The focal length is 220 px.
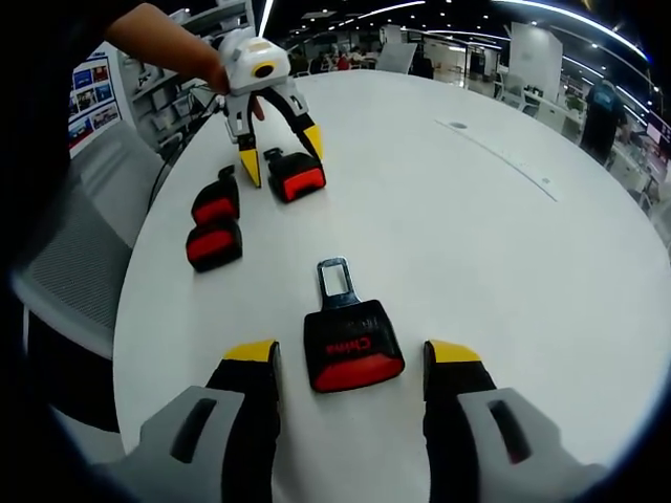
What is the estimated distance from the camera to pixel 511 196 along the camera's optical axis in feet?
0.683

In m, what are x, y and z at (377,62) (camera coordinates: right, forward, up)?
(0.284, 1.330, 1.493)

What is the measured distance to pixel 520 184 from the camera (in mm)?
224

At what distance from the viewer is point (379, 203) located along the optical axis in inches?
8.34

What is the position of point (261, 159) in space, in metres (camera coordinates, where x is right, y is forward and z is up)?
(-0.127, 0.314, 0.135)

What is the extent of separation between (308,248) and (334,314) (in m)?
0.080

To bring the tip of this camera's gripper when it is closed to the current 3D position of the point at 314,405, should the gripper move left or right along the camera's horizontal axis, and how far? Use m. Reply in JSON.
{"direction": "left", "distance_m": 0.020}

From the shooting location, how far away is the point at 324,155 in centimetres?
29.5

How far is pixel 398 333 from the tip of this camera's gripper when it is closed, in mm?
32

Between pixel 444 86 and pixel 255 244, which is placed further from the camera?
pixel 444 86

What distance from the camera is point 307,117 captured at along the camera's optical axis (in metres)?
0.246

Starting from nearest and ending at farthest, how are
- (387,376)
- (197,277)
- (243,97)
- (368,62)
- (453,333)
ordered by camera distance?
1. (387,376)
2. (453,333)
3. (197,277)
4. (243,97)
5. (368,62)

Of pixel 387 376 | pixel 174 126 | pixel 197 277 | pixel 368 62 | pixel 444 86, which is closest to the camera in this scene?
pixel 387 376

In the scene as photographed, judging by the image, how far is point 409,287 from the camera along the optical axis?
149mm

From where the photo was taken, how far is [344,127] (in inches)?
14.76

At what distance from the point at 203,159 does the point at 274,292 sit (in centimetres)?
38.8

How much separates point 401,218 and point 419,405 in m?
0.152

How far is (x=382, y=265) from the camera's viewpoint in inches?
6.45

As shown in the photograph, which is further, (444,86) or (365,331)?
(444,86)

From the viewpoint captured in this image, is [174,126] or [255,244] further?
[174,126]

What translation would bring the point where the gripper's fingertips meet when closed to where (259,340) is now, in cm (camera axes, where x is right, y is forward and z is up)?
(-6.0, 0.6, -0.1)

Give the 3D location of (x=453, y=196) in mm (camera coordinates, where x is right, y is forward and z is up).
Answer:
(118, 212, 53)

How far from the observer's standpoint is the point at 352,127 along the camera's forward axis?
371 mm

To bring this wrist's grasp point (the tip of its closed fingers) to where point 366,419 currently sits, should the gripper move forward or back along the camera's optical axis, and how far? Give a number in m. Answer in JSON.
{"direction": "back", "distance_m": 0.031}

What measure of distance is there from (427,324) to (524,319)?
8.1 cm

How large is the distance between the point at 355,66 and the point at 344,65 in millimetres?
254

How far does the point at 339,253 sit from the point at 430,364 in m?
0.112
